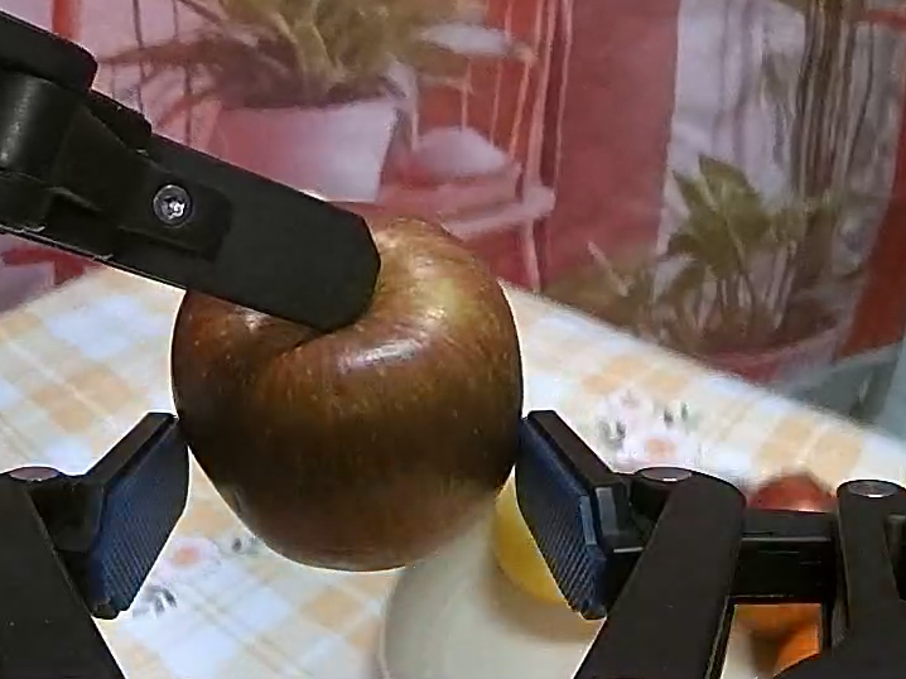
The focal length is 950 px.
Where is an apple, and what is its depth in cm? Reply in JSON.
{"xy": [356, 444], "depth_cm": 12.1}
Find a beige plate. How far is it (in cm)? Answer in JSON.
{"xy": [461, 621], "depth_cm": 33.7}
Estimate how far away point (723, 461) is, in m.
0.43
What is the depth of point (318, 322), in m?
0.12
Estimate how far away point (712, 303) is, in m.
0.90
